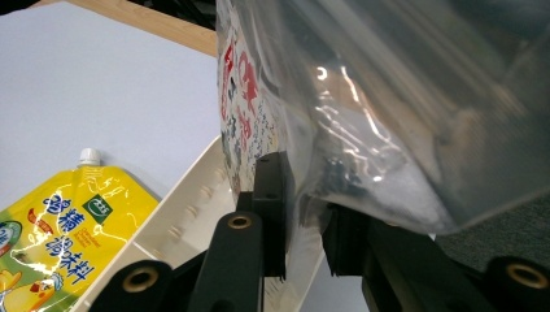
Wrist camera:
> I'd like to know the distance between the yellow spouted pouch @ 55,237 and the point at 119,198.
Approximately 6.7 cm.
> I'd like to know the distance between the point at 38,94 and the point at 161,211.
Approximately 31.2 cm.
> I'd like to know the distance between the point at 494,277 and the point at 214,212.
Approximately 26.5 cm.
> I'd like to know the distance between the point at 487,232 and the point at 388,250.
Approximately 115.2 cm.
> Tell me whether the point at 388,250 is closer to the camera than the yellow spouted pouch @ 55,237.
yes
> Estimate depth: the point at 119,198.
It's about 29.6 cm away.
